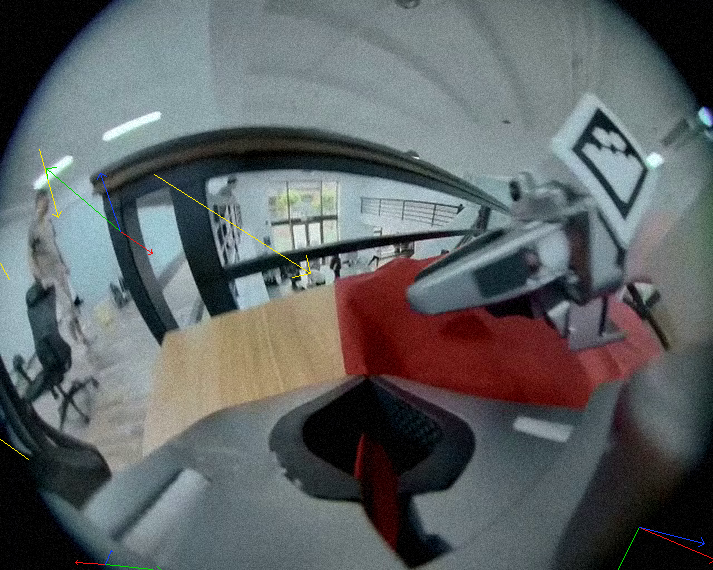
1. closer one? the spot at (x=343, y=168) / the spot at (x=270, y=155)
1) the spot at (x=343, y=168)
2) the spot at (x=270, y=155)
2
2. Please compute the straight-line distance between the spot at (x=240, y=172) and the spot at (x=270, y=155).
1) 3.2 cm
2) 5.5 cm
2
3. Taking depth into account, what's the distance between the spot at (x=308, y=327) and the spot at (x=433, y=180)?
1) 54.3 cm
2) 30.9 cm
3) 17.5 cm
1
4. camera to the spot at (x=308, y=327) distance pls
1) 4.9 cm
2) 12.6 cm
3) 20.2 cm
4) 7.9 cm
3
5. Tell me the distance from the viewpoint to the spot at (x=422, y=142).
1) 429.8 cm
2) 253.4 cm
1
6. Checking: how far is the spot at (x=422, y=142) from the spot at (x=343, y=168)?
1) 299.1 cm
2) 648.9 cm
2
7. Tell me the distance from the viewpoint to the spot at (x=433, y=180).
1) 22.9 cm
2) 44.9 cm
2
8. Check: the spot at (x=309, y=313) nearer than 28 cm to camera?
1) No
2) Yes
2
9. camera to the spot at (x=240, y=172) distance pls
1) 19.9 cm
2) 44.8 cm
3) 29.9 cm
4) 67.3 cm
1
